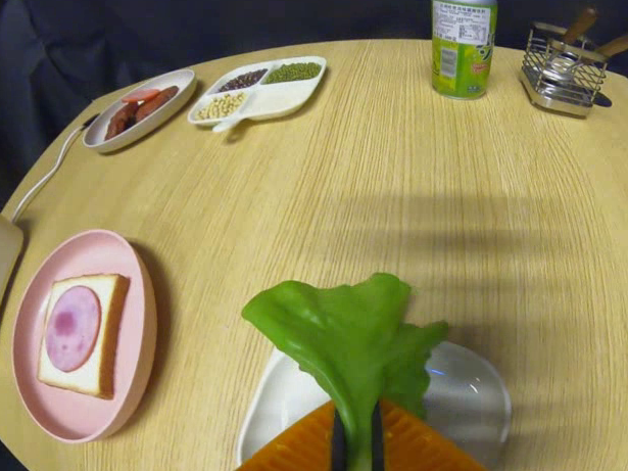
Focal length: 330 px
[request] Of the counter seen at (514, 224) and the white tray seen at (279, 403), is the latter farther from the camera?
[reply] No
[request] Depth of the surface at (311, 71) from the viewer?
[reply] 0.383 meters
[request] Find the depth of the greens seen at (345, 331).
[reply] 0.155 meters
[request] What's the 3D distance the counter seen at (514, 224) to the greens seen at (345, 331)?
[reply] 0.154 meters
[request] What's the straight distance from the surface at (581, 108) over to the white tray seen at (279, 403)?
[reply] 0.407 meters
